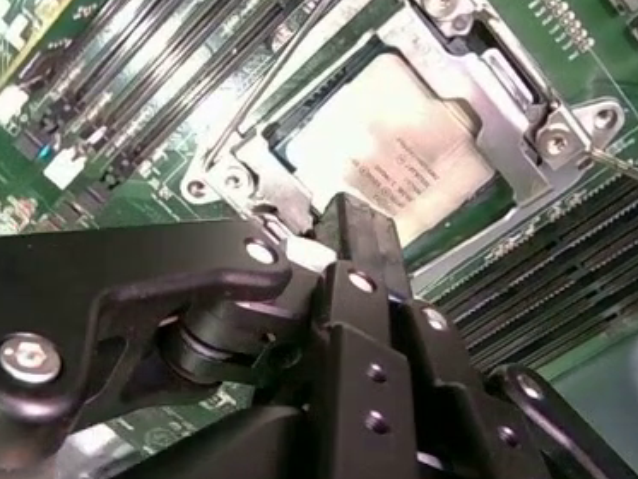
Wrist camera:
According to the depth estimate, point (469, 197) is 7.1 inches from the camera.
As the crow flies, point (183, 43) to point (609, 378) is 6.0 inches.
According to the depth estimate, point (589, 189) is 7.2 inches from the camera.
